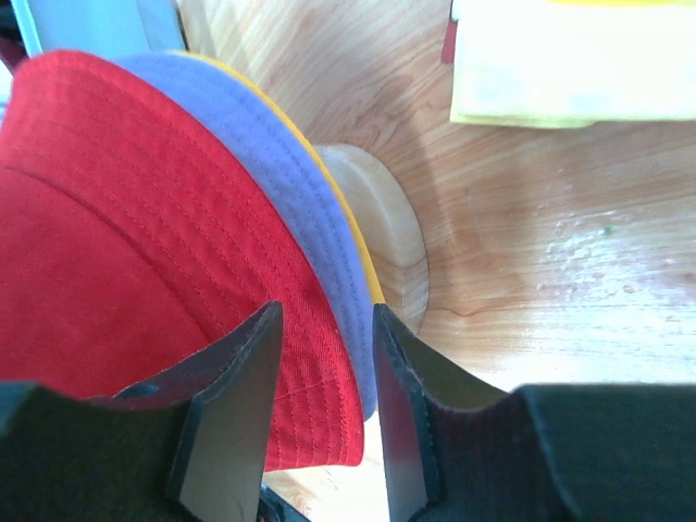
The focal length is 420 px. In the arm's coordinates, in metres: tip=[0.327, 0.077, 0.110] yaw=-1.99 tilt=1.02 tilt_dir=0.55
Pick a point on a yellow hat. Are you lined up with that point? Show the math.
Yellow hat: pixel (358, 235)
Spot straight below the gripper: (495, 254)
Offset right in the image ≈ -0.023 m
Offset up in the image ≈ 0.017 m
Image right, in the arm's axes = (cos(yaw), sin(yaw)) = (cos(-1.99), sin(-1.99)) = (-0.407, -0.913)
Image up, in the arm's axes = (-sin(yaw), cos(yaw)) = (0.913, -0.407)
Move = offset right × image right + offset up × image up = -0.023 × (-0.407, -0.913) + 0.017 × (0.913, -0.407) = (0.025, 0.014) m
Goal = tip + move = (0.327, 0.077) + (0.025, 0.014) = (0.352, 0.091) m
Distance to move = √(0.025² + 0.014²) = 0.029 m
Lined up (within 0.02 m)? 0.029 ≥ 0.02, so no
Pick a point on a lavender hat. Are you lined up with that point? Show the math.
Lavender hat: pixel (295, 207)
Spot straight below the gripper: (495, 254)
Offset right in the image ≈ -0.034 m
Offset up in the image ≈ 0.031 m
Image right, in the arm's axes = (cos(yaw), sin(yaw)) = (cos(-1.99), sin(-1.99)) = (-0.407, -0.913)
Image up, in the arm's axes = (-sin(yaw), cos(yaw)) = (0.913, -0.407)
Move = offset right × image right + offset up × image up = -0.034 × (-0.407, -0.913) + 0.031 × (0.913, -0.407) = (0.042, 0.018) m
Goal = tip + move = (0.327, 0.077) + (0.042, 0.018) = (0.369, 0.095) m
Distance to move = √(0.042² + 0.018²) = 0.046 m
Lined up (within 0.02 m)? 0.046 ≥ 0.02, so no
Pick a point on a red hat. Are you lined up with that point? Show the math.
Red hat: pixel (131, 239)
Spot straight below the gripper: (495, 254)
Offset right in the image ≈ -0.051 m
Offset up in the image ≈ 0.023 m
Image right, in the arm's axes = (cos(yaw), sin(yaw)) = (cos(-1.99), sin(-1.99)) = (-0.407, -0.913)
Image up, in the arm's axes = (-sin(yaw), cos(yaw)) = (0.913, -0.407)
Move = offset right × image right + offset up × image up = -0.051 × (-0.407, -0.913) + 0.023 × (0.913, -0.407) = (0.042, 0.037) m
Goal = tip + move = (0.327, 0.077) + (0.042, 0.037) = (0.369, 0.114) m
Distance to move = √(0.042² + 0.037²) = 0.056 m
Lined up (within 0.02 m)? 0.056 ≥ 0.02, so no
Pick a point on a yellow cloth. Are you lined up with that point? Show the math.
Yellow cloth: pixel (566, 65)
Spot straight below the gripper: (495, 254)
Offset right in the image ≈ 0.026 m
Offset up in the image ≈ 0.083 m
Image right, in the arm's axes = (cos(yaw), sin(yaw)) = (cos(-1.99), sin(-1.99)) = (-0.407, -0.913)
Image up, in the arm's axes = (-sin(yaw), cos(yaw)) = (0.913, -0.407)
Move = offset right × image right + offset up × image up = 0.026 × (-0.407, -0.913) + 0.083 × (0.913, -0.407) = (0.065, -0.058) m
Goal = tip + move = (0.327, 0.077) + (0.065, -0.058) = (0.392, 0.019) m
Distance to move = √(0.065² + (-0.058)²) = 0.087 m
Lined up (within 0.02 m)? 0.087 ≥ 0.02, so no
